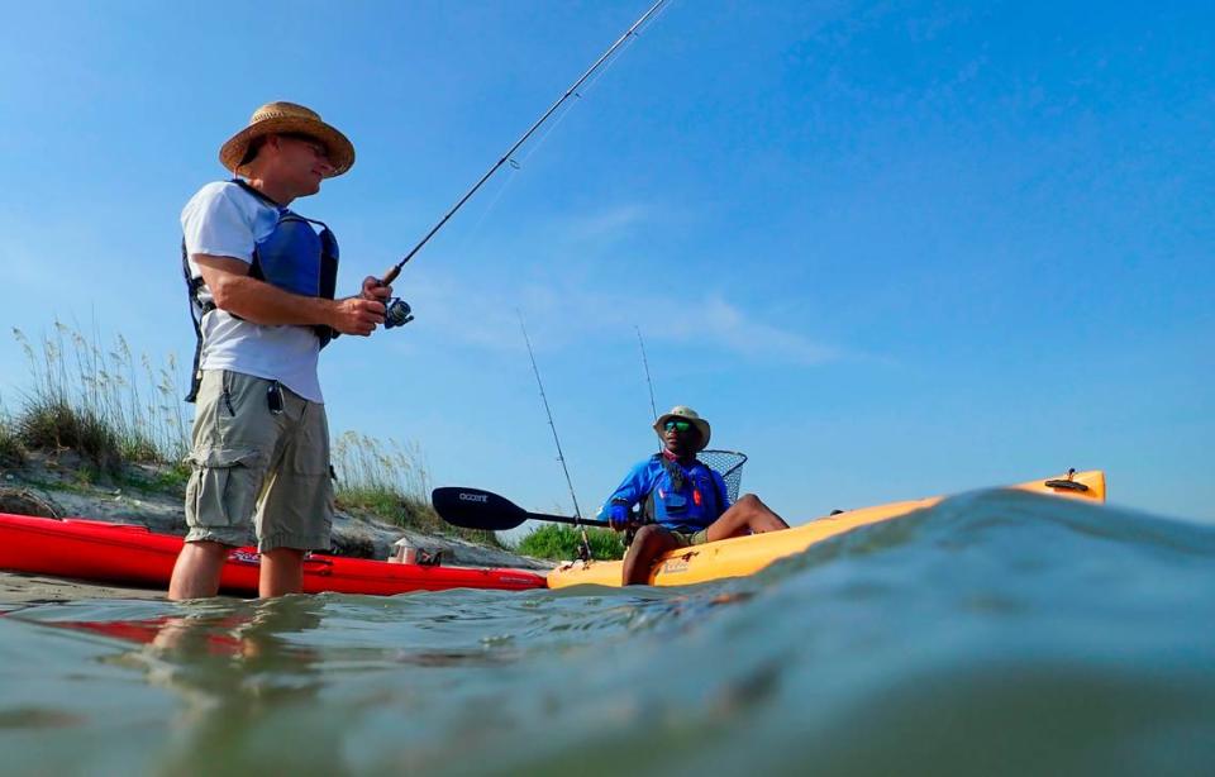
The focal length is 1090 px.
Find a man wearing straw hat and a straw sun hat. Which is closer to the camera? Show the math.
Man wearing straw hat: at (263, 353), depth ≈ 335.0 cm
Straw sun hat: at (289, 124), depth ≈ 373.0 cm
Depths: 335.0 < 373.0
Answer: man wearing straw hat
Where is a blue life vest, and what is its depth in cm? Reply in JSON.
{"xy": [275, 267], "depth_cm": 343.7}
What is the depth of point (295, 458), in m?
3.474
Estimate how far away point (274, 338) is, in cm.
338.0
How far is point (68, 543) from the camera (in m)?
4.986
